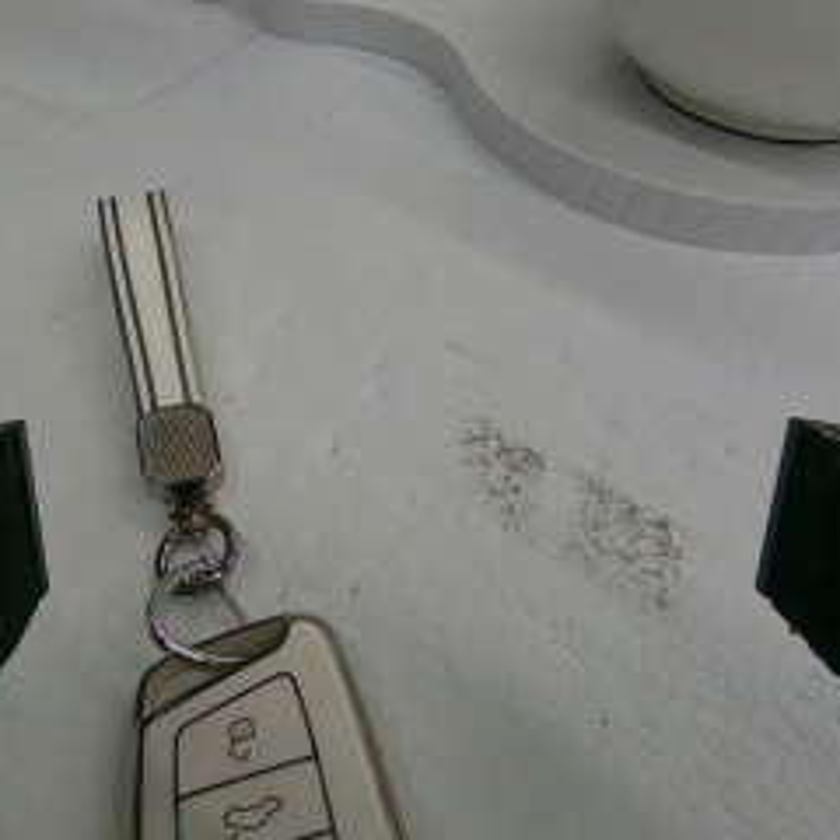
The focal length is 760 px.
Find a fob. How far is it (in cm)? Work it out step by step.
Position in the image: (260, 764)
Opposite edges: (138, 728), (369, 728)
Span in pixels = 369 - 138 = 231 px
Real span ~ 3.5 cm
Distance = focal length * real span / span in pixels = 760 * 3.5 / 231 = 11.5 cm
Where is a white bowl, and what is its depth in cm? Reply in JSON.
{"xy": [789, 68], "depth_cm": 18.9}
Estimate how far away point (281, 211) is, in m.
0.217
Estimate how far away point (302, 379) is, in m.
0.177
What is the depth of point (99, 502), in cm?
15.5
